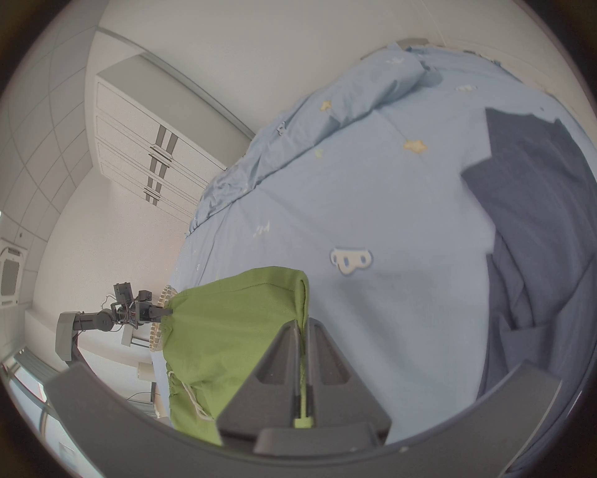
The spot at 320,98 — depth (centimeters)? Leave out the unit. 36.7
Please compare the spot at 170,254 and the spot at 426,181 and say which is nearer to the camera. spot at 426,181
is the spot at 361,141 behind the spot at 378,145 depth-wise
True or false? true
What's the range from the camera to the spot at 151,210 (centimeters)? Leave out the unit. 180.4
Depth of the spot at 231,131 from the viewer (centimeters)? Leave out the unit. 125.5
